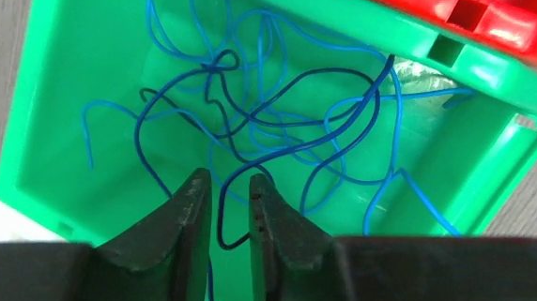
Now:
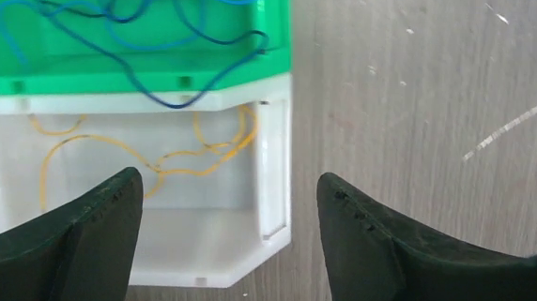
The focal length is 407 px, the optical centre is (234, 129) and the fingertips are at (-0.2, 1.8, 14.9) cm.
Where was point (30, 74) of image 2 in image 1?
[84, 221]
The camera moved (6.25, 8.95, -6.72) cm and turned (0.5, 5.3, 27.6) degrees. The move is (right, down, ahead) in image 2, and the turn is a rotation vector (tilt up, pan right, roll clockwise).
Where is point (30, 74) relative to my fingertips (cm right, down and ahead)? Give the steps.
Match in image 1: (84, 221)
Lens distortion: small
Corrected for the turn = (84, 221) rotated by (-0.5, -5.3, -27.6) degrees = (104, 298)
Parallax in y = 298 - 74 = 224 px
Pixels from centre = 298 - 129 = 169 px
Depth = (focal length × move down - pixels from centre × move ahead) / parallax = (407 × 8.95 - 169 × (-6.72)) / 224 = (3642.65 - (-1135.68)) / 224 = 4778.33 / 224 = 21.3 cm
Right of the camera = (x - centre x) × depth / focal length = (30 - 234) × 21.3 / 407 = -10.7 cm
Down from the camera = (y - centre y) × depth / focal length = (74 - 129) × 21.3 / 407 = -2.9 cm
From the fingertips = (right, down, depth) - fingertips = (-10.7, -2.9, 21.3) - (-0.2, 1.8, 14.9) = (-10.5, -4.7, 6.4) cm
Between the fingers? no
